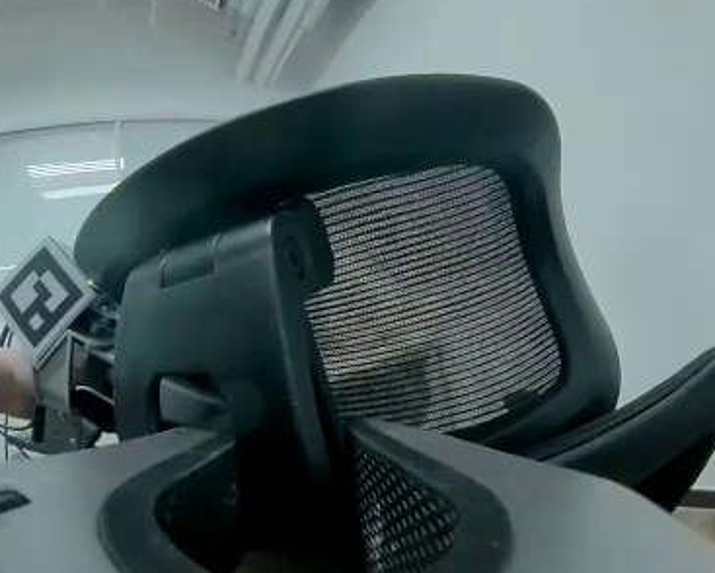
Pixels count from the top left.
Estimate the true distance between pixel (417, 20) and pixel (482, 71).
(A) 19.2 inches
(B) 12.9 inches
A
which of pixel (417, 20) and pixel (174, 94) does the camera see from farther away
(A) pixel (417, 20)
(B) pixel (174, 94)
B
Tell me: pixel (61, 291) or pixel (482, 71), which is nearer the camera?
(A) pixel (61, 291)
(B) pixel (482, 71)
A
From the camera, how far is pixel (135, 125)?
(A) 51.6 inches
(B) 156.2 inches
(C) 89.8 inches
A
I want to know how far pixel (293, 0) is from the camera.
(A) 48.0 inches
(B) 81.5 inches
A
Let me know the depth of pixel (100, 41).
(A) 26.0 inches
(B) 44.4 inches
B
Please estimate how far pixel (61, 291) lies from pixel (174, 94).
(A) 58.8 inches
(B) 30.6 inches
A
